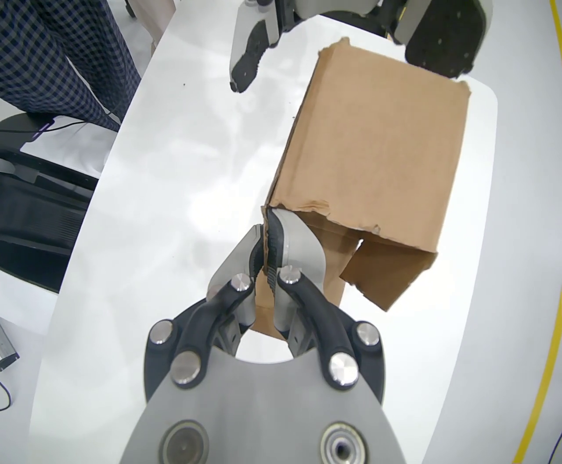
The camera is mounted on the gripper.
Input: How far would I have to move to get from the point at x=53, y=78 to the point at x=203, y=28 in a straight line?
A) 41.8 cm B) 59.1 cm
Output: A)
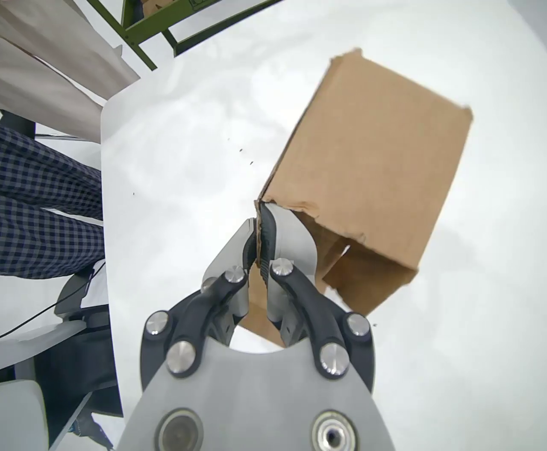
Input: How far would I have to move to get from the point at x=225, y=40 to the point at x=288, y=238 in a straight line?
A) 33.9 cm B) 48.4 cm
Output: A)
